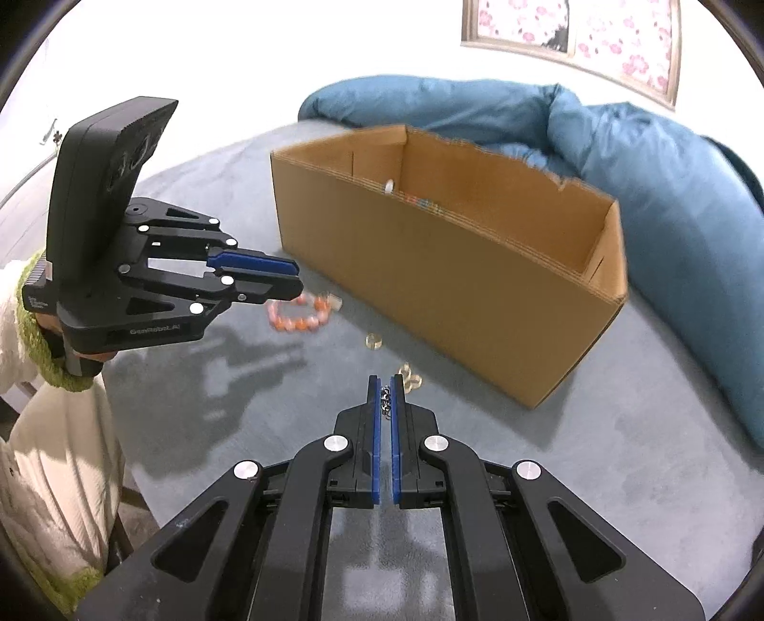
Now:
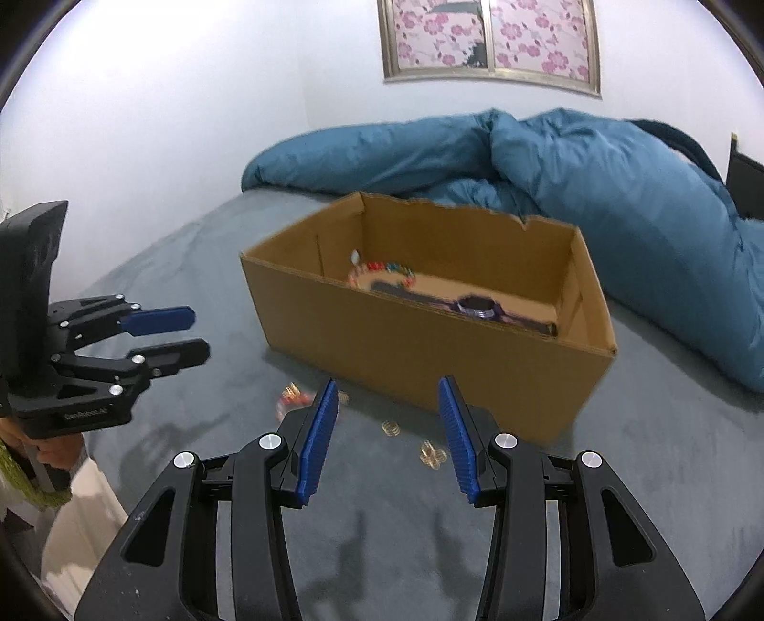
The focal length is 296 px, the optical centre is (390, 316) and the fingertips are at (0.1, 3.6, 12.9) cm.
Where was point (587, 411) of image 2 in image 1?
[583, 385]
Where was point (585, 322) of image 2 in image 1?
[600, 276]
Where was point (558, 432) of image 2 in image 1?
[548, 392]
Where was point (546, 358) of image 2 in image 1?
[554, 294]
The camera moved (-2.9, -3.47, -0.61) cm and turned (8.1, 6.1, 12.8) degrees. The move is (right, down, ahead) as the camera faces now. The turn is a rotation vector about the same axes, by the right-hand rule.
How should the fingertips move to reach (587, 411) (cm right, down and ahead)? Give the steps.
Same point in image 1: (583, 385)
Lens distortion: too large to triangulate
Estimated depth ≈ 22.3 cm
Right of the camera ≈ 18.6 cm
Down from the camera ≈ 9.0 cm
Offset = (right, down, depth) − fingertips = (18.6, 9.0, 22.3) − (0.1, 3.6, 12.9) = (18.5, 5.4, 9.4) cm
Between the fingers? no
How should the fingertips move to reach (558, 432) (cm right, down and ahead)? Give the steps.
Same point in image 1: (548, 392)
Lens distortion: too large to triangulate
Estimated depth ≈ 18.4 cm
Right of the camera ≈ 12.7 cm
Down from the camera ≈ 8.8 cm
Offset = (right, down, depth) − fingertips = (12.7, 8.8, 18.4) − (0.1, 3.6, 12.9) = (12.6, 5.2, 5.5) cm
Between the fingers? no
